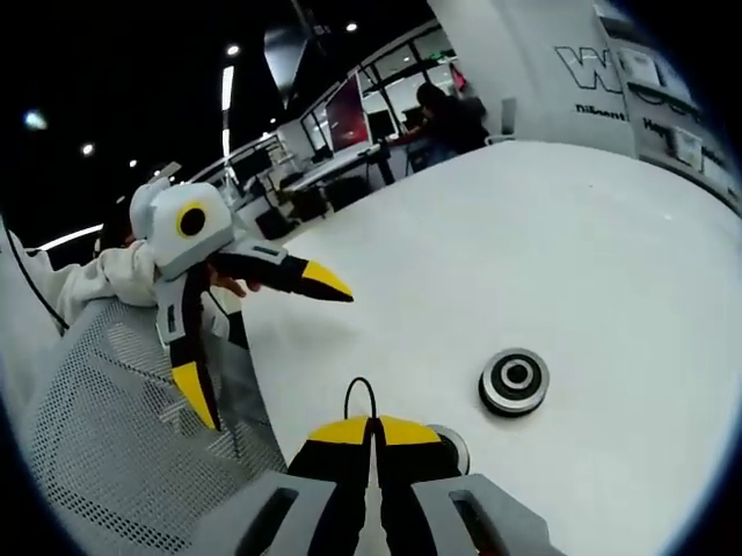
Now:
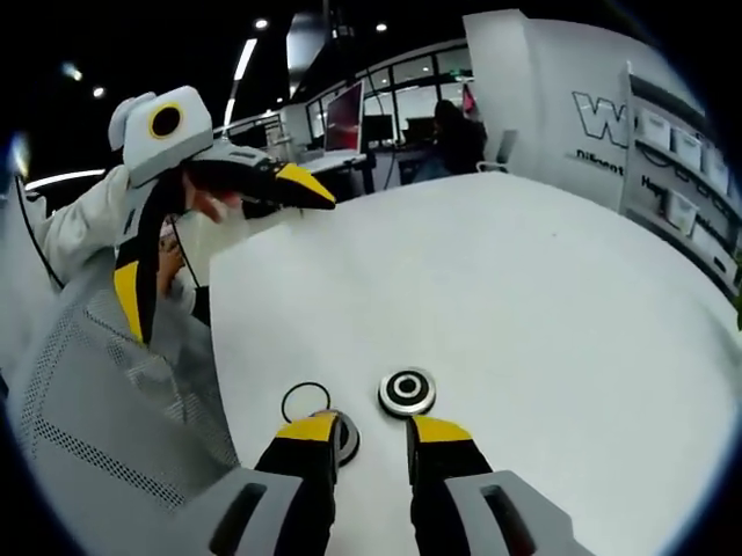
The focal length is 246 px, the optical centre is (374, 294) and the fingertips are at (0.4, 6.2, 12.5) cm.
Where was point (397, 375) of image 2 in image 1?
[502, 361]
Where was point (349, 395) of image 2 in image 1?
[442, 396]
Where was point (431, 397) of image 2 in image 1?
[544, 388]
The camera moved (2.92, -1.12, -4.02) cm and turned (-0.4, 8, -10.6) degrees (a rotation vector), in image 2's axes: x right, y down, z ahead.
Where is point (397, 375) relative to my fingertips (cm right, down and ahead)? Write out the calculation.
In image 1: (502, 361)
Lens distortion: too large to triangulate
Depth ≈ 18.0 cm
Right of the camera ≈ 1.7 cm
Down from the camera ≈ 6.2 cm
From the fingertips = (right, down, depth) − fingertips = (1.7, 6.2, 18.0) − (0.4, 6.2, 12.5) = (1.3, 0.0, 5.5) cm
If I closed now, would that point be between the fingertips? no
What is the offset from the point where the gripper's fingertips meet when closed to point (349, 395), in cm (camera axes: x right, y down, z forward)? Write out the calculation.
In image 1: (442, 396)
Lens distortion: too large to triangulate
Depth ≈ 19.1 cm
Right of the camera ≈ -2.1 cm
Down from the camera ≈ 8.4 cm
From the fingertips = (right, down, depth) − fingertips = (-2.1, 8.4, 19.1) − (0.4, 6.2, 12.5) = (-2.5, 2.2, 6.6) cm
If I closed now, would that point be between the fingertips? no
